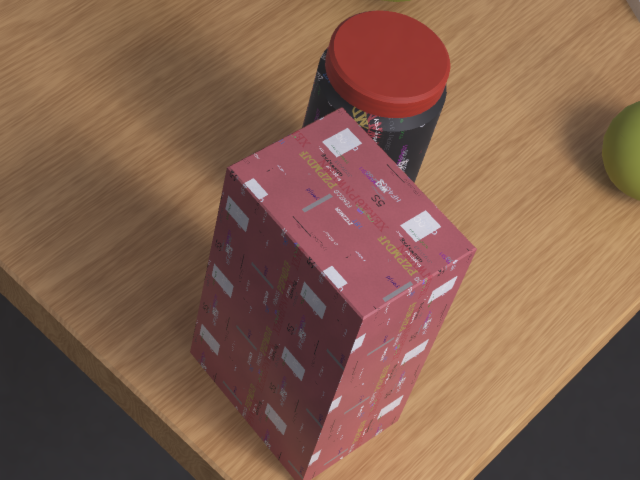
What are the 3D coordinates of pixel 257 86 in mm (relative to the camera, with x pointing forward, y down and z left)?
(876, -93, 38)

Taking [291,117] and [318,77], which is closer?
[318,77]

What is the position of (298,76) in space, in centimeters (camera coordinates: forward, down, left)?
(88.7, -10.0, 1.3)

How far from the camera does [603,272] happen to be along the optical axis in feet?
2.757

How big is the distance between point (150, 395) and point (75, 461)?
709 mm

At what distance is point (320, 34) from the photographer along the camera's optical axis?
0.910 meters

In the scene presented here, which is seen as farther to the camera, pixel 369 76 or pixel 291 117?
pixel 291 117

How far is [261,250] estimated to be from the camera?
0.643m

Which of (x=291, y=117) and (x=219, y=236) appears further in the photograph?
(x=291, y=117)

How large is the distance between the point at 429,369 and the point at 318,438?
0.382ft

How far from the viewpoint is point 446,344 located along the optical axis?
0.792 m

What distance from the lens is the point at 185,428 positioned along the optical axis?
2.412ft

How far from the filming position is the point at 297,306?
640 mm

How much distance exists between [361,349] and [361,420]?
94 mm

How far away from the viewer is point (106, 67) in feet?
2.834

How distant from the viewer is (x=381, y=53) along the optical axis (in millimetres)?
711

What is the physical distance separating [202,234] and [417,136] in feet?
0.492
